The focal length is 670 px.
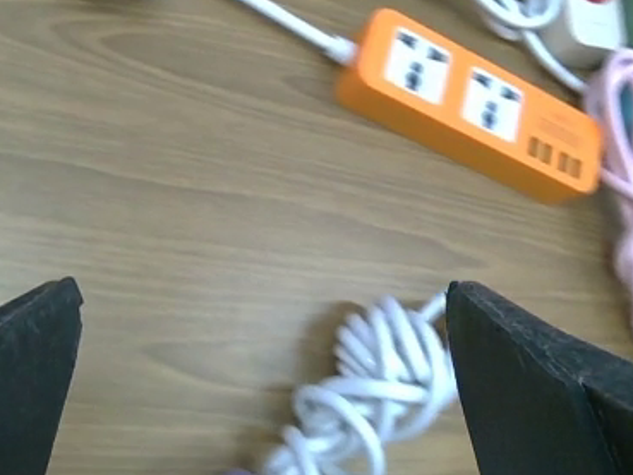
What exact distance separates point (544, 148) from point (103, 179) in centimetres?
24.0

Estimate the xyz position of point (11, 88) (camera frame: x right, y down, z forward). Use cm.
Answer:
(-14.0, -6.8, 29.8)

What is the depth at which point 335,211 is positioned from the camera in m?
0.355

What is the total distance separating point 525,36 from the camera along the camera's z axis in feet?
1.353

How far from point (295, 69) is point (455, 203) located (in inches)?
4.65

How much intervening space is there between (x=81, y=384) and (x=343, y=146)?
179 millimetres

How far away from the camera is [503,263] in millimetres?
394

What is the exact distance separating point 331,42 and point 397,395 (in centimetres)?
19.0

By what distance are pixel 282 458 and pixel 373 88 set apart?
18.6cm

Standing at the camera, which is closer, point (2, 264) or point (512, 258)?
point (2, 264)

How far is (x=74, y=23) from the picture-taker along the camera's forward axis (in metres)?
0.315

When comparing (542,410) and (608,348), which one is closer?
(542,410)

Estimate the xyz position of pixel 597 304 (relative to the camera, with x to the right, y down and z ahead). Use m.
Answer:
(0.172, 0.041, 0.417)

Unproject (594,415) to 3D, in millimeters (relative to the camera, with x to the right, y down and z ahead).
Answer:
(34, 22, 83)

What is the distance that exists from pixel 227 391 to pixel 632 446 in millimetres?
259

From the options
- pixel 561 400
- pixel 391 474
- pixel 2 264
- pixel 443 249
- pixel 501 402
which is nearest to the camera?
pixel 561 400

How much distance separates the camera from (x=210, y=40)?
0.343 m

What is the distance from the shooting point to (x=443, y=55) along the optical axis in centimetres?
36.4

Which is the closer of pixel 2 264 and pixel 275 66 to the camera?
pixel 2 264

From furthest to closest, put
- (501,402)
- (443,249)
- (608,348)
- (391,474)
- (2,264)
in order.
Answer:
1. (608,348)
2. (443,249)
3. (391,474)
4. (2,264)
5. (501,402)

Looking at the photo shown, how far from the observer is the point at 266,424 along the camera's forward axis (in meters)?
0.321

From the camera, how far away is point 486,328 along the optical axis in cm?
12.5

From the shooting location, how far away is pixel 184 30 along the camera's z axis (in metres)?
0.338
